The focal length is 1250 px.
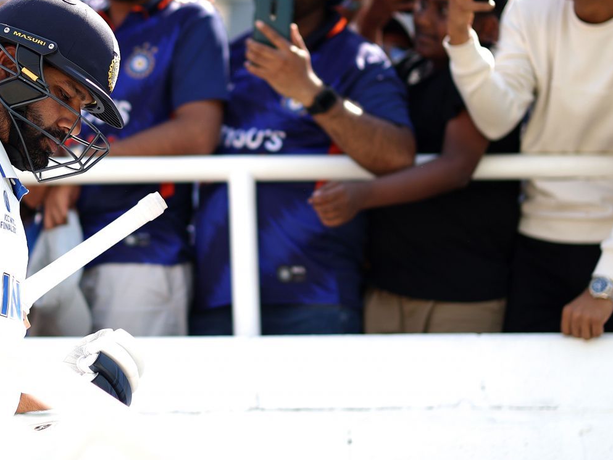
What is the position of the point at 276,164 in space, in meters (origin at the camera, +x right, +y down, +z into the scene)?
(-0.10, -0.23, 4.32)

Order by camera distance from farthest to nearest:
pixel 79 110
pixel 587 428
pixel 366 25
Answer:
pixel 366 25, pixel 587 428, pixel 79 110

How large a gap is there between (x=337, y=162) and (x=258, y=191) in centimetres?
36

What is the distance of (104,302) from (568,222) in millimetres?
1662

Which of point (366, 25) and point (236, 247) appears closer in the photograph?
point (236, 247)

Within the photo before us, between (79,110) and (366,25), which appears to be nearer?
(79,110)

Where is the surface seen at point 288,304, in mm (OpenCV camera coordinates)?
(-64, 264, 4439)

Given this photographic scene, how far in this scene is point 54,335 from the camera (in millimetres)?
4385

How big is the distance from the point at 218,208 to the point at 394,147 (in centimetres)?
68

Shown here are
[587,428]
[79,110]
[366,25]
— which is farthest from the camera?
[366,25]

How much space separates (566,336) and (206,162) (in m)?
1.35

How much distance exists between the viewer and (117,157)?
434cm

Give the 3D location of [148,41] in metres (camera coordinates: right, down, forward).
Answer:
(-0.60, -0.72, 4.73)

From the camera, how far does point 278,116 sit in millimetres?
4670

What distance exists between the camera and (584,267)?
4.40 meters

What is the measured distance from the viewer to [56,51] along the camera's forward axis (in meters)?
2.66

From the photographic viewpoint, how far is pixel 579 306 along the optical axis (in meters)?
4.21

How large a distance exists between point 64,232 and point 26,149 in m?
1.73

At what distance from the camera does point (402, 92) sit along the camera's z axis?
4.68 meters

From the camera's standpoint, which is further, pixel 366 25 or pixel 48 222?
pixel 366 25

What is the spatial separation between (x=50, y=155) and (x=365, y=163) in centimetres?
172

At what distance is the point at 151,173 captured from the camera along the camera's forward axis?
4.27m

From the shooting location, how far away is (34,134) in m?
2.72
